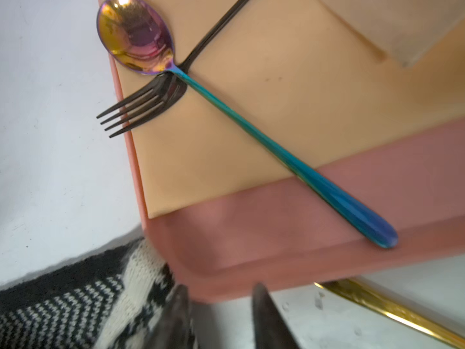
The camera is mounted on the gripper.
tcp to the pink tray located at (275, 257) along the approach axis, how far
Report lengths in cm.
About 2.6cm
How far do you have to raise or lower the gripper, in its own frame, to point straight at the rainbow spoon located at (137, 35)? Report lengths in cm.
Up 9.8cm
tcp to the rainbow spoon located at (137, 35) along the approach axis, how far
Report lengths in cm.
About 9.8cm
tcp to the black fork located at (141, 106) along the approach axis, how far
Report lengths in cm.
About 8.6cm
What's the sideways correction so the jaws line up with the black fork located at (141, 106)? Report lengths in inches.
Left 2.0in
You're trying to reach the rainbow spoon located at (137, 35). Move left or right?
Left
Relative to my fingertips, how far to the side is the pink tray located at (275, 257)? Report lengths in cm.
Right 3.2cm
